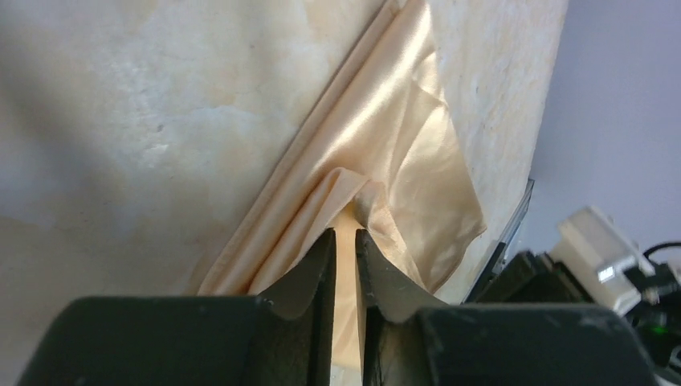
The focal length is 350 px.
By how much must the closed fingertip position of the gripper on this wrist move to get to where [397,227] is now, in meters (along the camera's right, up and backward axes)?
(0.033, -0.003, -0.078)

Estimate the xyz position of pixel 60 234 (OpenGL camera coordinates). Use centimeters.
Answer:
(-6.6, -1.0, -7.9)

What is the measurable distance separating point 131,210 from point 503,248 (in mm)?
605

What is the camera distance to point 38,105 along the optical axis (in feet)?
0.23

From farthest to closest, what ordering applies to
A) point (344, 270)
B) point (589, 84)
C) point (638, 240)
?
point (638, 240), point (589, 84), point (344, 270)

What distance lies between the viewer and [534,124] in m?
0.56

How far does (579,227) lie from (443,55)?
138 millimetres

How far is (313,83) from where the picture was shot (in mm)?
132

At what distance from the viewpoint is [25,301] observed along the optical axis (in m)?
0.08

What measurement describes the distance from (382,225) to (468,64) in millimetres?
142

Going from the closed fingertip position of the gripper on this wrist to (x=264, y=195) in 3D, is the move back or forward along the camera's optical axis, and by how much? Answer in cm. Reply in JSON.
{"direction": "back", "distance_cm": 2.2}

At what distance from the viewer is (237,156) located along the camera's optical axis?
0.11 m

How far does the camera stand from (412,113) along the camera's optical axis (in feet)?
0.66

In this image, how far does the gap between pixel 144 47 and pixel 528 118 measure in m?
0.54

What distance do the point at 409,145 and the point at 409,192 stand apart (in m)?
0.04

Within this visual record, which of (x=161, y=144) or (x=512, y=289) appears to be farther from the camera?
(x=512, y=289)

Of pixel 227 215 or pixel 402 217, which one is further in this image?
pixel 402 217

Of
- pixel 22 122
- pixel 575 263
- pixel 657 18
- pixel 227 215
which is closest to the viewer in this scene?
pixel 22 122

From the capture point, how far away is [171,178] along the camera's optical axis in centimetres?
9.7

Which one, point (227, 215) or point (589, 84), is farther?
point (589, 84)

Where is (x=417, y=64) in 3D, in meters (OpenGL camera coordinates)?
(0.039, 0.070, -0.189)

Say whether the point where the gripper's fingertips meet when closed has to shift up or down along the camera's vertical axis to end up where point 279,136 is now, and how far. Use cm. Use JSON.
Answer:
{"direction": "up", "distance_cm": 4.0}

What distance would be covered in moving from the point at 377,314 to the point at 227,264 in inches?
2.90

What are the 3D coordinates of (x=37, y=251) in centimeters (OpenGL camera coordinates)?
(-6.9, -1.3, -7.6)

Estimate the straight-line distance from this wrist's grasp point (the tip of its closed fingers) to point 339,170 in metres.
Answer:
0.03

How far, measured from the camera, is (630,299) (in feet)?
0.67

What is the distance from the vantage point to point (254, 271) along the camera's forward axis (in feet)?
0.43
